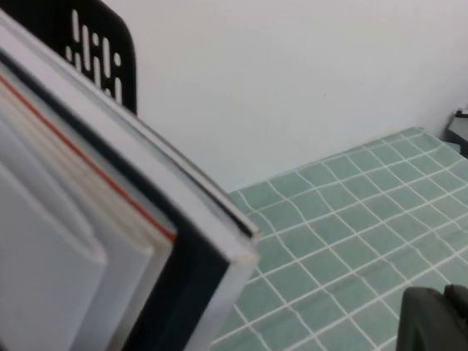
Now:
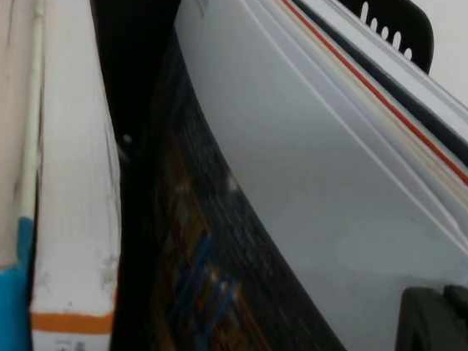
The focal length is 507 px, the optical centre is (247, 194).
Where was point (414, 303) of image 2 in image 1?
on the gripper
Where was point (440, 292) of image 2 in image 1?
on the gripper
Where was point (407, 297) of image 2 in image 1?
on the gripper
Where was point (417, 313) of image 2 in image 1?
on the gripper
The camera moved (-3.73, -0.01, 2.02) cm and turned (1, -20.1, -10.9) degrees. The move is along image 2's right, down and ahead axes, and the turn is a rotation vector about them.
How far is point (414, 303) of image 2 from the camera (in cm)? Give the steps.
Same point in image 1: it moves with the camera, so can't triangulate
Estimated depth: about 10.7 cm
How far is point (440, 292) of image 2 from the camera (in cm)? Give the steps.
Same point in image 1: it moves with the camera, so can't triangulate
Estimated depth: about 11.3 cm
